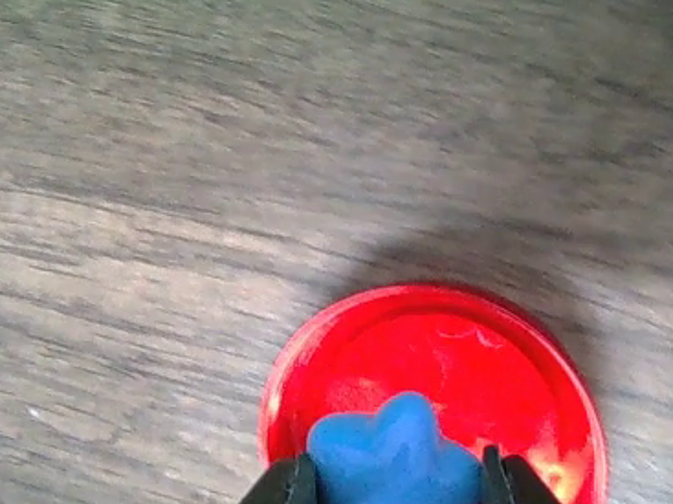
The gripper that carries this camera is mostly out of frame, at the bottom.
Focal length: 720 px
- the lid @ (x=501, y=383) fingertip range: 47 millimetres
